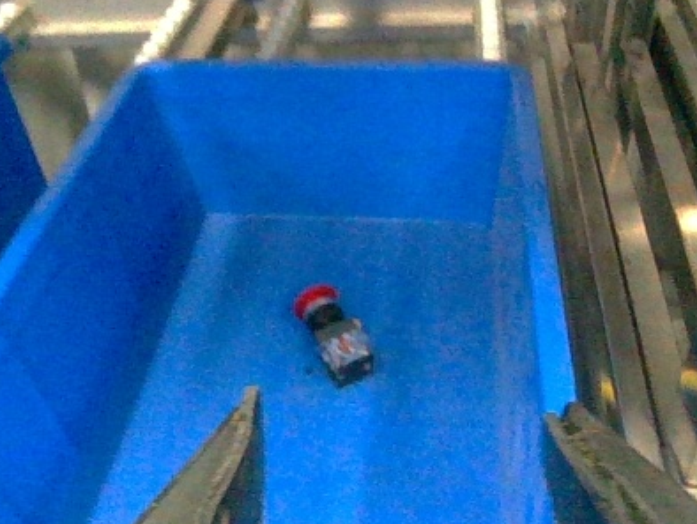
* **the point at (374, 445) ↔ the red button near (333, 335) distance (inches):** 4
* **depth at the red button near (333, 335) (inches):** 22
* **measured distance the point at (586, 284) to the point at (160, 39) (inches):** 24
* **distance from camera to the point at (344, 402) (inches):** 21
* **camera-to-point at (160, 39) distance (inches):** 35
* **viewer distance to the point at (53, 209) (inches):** 18
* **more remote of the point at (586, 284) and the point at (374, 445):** point at (586, 284)
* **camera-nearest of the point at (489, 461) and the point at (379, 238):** point at (489, 461)
